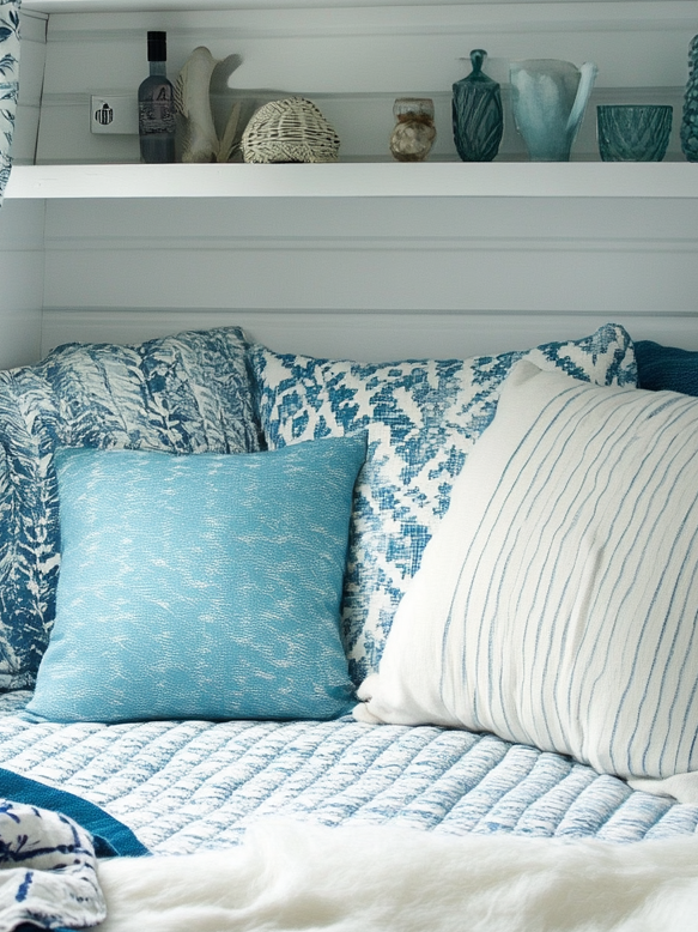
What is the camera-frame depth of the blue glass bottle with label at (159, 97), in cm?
281.8
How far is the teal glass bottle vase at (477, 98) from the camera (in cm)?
263.5
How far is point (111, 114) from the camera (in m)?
2.977
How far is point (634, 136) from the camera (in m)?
2.535
